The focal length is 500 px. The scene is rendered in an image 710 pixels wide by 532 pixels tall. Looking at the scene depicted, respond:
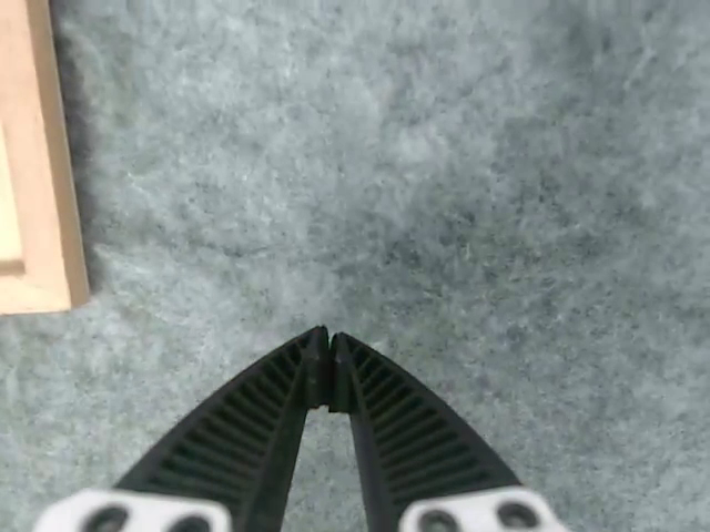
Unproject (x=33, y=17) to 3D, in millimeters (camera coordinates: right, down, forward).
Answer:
(-71, -55, 113)

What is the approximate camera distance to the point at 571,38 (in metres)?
0.12

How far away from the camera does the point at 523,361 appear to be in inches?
5.50

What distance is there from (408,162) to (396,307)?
0.127ft

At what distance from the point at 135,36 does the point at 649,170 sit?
134 millimetres

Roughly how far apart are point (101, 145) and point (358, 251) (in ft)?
0.23

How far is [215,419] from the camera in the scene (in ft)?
0.30

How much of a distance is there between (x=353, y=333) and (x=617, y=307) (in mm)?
72

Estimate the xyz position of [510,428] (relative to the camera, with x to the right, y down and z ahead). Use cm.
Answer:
(4.6, 4.8, 14.3)

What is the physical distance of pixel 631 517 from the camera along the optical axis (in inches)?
5.83

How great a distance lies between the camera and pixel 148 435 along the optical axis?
14.0cm

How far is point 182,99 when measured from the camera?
12.6 cm

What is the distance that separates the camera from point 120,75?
124mm

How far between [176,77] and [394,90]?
0.05 metres

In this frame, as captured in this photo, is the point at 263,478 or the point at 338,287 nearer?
the point at 263,478

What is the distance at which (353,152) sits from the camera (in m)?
0.13

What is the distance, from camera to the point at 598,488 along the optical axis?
147 millimetres

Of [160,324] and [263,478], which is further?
[160,324]

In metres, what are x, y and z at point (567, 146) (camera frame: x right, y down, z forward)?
(0.056, -0.029, 0.130)
